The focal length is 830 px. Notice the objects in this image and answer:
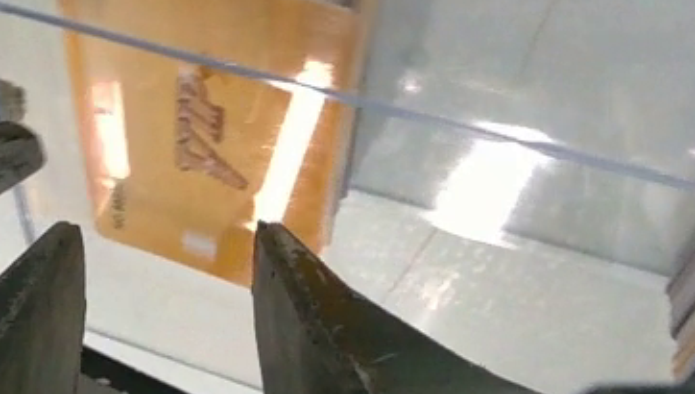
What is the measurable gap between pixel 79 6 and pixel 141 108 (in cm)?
2.5

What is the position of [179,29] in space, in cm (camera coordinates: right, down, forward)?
(-3.1, -3.1, 14.8)

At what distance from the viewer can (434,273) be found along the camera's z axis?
243mm

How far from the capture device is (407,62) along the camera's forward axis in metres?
0.191

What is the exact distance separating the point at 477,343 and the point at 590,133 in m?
0.090

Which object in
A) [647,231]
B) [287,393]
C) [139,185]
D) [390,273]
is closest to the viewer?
[287,393]

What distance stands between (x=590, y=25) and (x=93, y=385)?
10.68 inches

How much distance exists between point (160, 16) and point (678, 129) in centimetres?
11.0

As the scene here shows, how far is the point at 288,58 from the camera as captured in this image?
5.78 inches

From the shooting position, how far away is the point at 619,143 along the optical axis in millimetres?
194

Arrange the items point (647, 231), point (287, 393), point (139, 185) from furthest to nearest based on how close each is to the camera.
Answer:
1. point (647, 231)
2. point (139, 185)
3. point (287, 393)

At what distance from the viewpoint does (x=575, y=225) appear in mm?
216

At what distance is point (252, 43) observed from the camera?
0.481ft

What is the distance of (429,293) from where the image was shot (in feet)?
0.822

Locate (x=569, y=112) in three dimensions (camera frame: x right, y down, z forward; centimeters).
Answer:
(4.6, -1.9, 19.1)

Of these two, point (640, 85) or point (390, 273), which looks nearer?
point (640, 85)

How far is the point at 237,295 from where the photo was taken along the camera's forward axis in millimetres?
280

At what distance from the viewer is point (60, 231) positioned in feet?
0.427

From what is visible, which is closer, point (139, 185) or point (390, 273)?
point (139, 185)

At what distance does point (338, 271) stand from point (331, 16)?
0.125 metres

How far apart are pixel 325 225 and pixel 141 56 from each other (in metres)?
0.056

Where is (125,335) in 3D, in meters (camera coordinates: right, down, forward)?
(-0.089, 0.055, 0.323)
